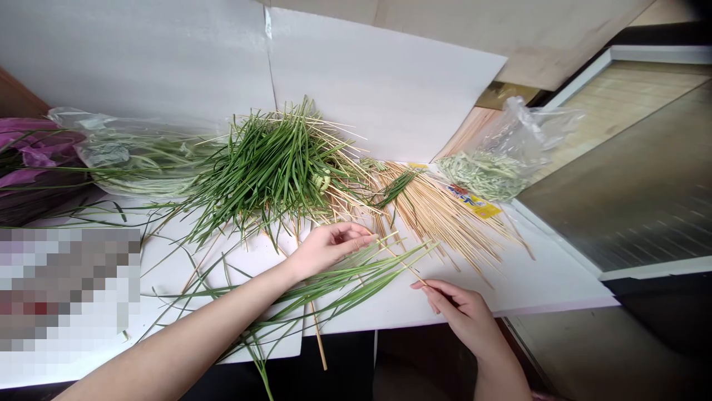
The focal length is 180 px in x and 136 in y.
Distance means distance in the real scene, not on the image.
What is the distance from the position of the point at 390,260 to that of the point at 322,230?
0.385 ft

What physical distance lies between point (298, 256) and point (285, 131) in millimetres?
341

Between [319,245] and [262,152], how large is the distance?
0.27 m

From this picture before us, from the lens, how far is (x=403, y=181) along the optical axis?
50.6cm

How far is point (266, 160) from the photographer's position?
13.51 inches

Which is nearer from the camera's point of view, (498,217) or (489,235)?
(489,235)

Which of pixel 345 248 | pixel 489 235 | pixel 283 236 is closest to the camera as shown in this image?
pixel 345 248

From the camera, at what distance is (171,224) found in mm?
319

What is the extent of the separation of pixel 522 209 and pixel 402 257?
49.5cm

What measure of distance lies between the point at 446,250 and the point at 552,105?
547mm

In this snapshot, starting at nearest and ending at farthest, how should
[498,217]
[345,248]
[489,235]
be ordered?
[345,248] < [489,235] < [498,217]

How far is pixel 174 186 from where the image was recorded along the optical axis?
35.8 cm

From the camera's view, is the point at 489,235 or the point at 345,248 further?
the point at 489,235

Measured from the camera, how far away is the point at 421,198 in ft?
1.54

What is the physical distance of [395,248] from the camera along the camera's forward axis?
1.169 feet

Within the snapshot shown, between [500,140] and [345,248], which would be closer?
[345,248]

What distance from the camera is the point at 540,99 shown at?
462 mm

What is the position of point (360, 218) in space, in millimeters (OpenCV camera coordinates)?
(27, 44, 399)

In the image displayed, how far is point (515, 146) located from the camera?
16.70 inches

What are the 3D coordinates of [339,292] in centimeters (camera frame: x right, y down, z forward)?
(-1.5, 17.9, 26.8)

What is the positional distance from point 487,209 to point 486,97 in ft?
1.28

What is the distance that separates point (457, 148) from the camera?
0.60m

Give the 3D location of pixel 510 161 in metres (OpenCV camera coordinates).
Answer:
(0.401, -0.136, 0.438)
